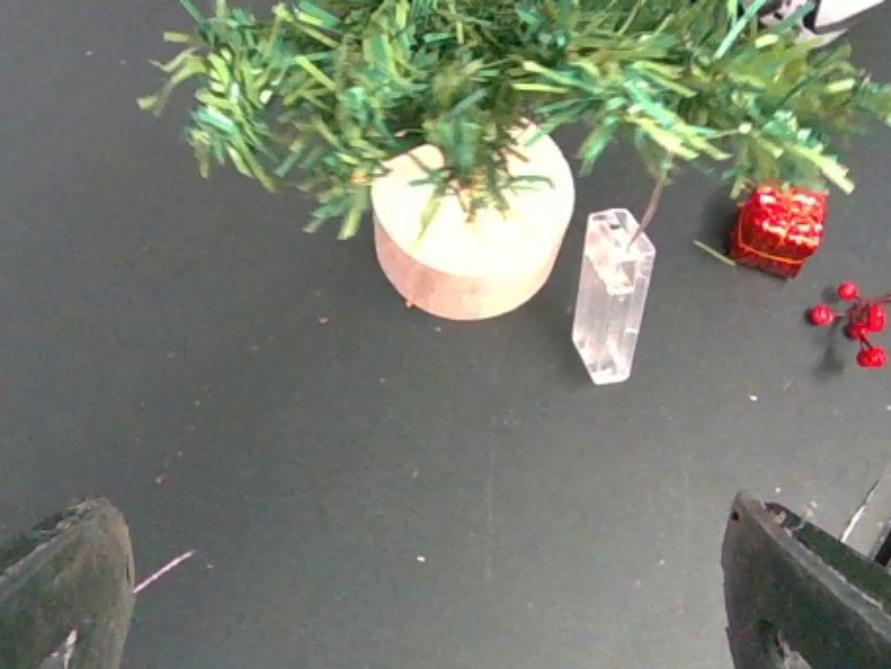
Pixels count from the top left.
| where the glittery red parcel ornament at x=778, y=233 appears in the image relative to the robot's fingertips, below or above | above |
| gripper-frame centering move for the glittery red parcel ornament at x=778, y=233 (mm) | right 166, down 69 |
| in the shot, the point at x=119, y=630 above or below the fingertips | below |
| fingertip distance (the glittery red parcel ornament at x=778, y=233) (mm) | 327 |
